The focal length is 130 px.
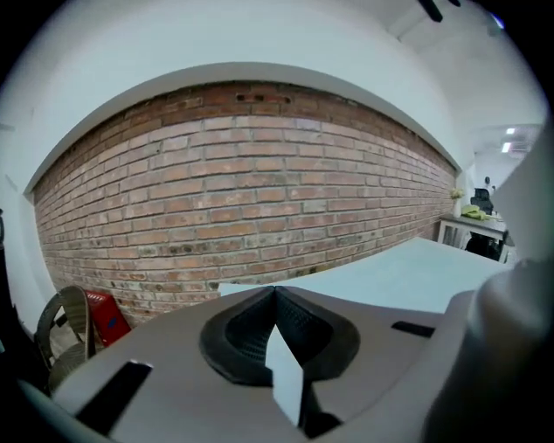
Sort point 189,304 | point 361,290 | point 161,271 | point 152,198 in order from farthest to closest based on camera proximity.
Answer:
point 189,304 → point 161,271 → point 152,198 → point 361,290

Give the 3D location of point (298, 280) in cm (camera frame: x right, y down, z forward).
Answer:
(5.5, 14.9, 31.7)

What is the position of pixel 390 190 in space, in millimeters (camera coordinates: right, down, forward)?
(682, -187, 648)

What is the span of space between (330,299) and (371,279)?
0.304m

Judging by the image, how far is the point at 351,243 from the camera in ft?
2.077

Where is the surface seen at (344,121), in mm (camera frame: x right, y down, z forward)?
(331, -487, 517)

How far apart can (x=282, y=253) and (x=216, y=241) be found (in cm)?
27.8

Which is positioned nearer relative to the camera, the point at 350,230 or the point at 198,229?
the point at 198,229

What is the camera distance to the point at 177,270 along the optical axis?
0.466 m

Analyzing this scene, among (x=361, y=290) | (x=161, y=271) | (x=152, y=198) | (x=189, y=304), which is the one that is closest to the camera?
(x=361, y=290)

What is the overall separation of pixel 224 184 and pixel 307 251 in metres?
0.445

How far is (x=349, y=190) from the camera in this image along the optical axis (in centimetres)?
58.0

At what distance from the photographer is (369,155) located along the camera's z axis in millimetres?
576

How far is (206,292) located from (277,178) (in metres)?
0.580

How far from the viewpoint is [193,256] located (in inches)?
18.65

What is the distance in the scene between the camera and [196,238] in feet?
1.531

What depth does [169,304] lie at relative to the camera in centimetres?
47.5

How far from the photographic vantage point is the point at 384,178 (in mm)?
622

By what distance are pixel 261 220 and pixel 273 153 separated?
26.8cm

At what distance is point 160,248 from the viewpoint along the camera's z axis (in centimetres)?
43.6

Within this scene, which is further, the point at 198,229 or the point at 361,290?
the point at 198,229

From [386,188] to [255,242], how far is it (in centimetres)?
79.0
